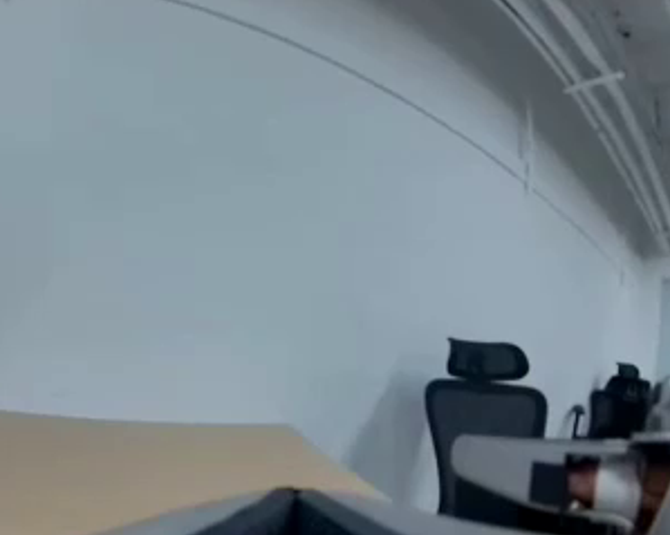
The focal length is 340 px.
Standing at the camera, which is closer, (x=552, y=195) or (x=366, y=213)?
(x=366, y=213)

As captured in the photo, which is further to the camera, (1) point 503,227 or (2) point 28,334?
(1) point 503,227

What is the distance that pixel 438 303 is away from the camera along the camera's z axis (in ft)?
4.56

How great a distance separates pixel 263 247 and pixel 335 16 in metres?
1.00

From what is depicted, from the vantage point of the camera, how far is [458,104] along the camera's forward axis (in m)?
1.60

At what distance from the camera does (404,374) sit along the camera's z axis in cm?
126.6

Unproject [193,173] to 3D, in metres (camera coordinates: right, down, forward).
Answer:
(-0.381, -0.272, 0.886)

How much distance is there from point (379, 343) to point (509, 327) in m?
0.90

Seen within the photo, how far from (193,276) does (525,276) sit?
1723 millimetres

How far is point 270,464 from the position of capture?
0.66 metres

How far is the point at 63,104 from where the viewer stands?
0.70m

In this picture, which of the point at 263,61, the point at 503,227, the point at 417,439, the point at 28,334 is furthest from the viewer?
the point at 503,227

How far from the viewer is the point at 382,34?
4.505ft

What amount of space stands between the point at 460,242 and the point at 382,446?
0.92m

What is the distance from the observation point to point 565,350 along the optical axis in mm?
2138

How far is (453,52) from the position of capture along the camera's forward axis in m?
1.65

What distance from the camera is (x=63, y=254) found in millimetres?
677

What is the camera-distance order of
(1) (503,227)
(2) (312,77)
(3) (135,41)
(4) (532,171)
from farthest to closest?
(4) (532,171) > (1) (503,227) > (2) (312,77) > (3) (135,41)

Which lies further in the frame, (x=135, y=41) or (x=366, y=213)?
(x=366, y=213)

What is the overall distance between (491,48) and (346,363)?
2029 millimetres

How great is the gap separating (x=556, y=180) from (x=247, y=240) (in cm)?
217.2

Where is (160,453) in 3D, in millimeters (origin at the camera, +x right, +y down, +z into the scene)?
(-363, 389, 580)

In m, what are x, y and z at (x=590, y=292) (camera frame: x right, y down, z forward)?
(2.041, 0.129, 2.463)
